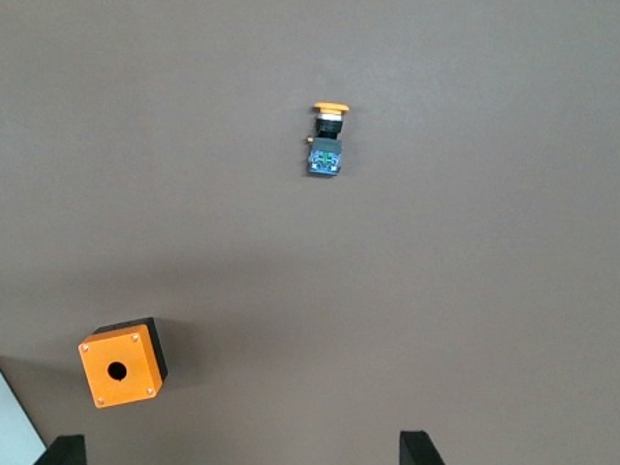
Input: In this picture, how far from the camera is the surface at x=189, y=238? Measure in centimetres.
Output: 62.2 centimetres, roughly.
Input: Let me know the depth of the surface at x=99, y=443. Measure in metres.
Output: 0.650 metres or so.
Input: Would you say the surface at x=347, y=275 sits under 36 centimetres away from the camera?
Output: Nope
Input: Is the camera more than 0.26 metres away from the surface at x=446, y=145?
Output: Yep
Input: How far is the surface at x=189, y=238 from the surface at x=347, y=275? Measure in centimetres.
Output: Around 19.2 centimetres, point to point.
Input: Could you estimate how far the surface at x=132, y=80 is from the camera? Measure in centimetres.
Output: Depth: 59.6 centimetres.
